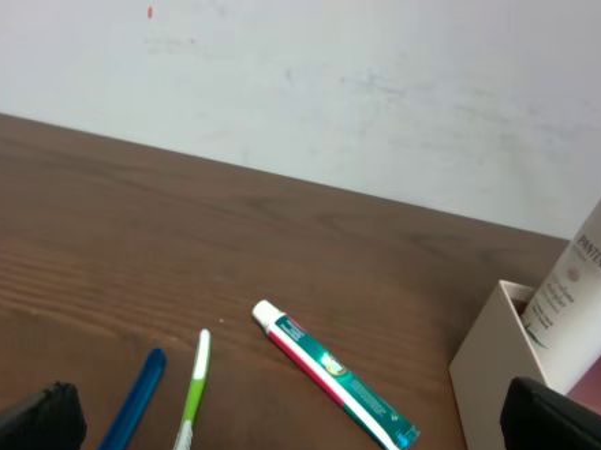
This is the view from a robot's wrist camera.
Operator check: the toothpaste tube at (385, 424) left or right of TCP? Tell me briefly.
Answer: The toothpaste tube? right.
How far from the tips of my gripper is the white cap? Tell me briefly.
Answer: Looks like 0.246 meters.
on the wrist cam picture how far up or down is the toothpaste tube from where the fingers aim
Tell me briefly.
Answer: Target offset 0.158 meters down.
